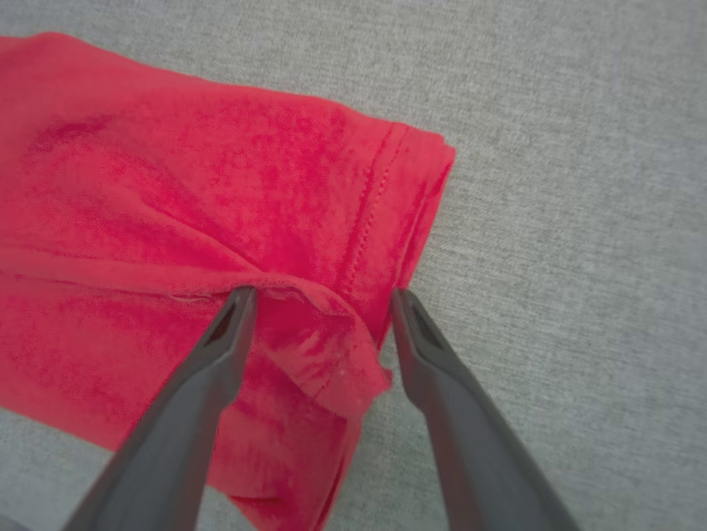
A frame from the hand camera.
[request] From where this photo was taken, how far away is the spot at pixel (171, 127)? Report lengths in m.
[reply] 0.122 m
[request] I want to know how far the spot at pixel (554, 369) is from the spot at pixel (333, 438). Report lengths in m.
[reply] 0.071 m
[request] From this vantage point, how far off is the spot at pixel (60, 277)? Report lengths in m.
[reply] 0.119 m
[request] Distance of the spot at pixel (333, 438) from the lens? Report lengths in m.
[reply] 0.114 m
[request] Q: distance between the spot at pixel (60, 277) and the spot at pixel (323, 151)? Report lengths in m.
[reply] 0.106 m
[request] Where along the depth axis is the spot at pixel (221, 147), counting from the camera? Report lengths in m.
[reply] 0.123 m
